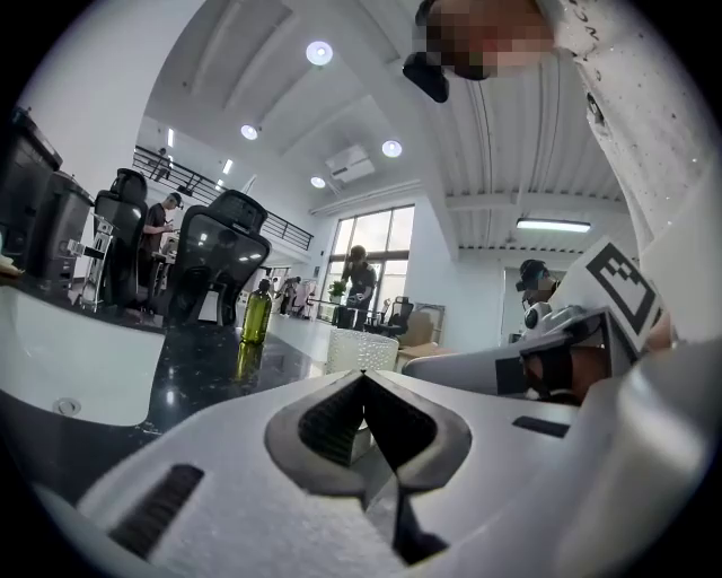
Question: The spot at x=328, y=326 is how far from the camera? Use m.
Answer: The depth is 4.49 m.

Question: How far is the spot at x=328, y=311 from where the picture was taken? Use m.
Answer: 5.22 m or so.

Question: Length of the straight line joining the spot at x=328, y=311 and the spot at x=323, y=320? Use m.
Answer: Close to 0.34 m.

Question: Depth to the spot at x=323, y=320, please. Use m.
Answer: It's roughly 5.21 m from the lens.

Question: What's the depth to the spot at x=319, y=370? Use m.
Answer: The camera is 0.37 m from the spot at x=319, y=370.

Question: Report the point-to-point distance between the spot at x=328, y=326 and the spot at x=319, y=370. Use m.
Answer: Roughly 4.28 m.

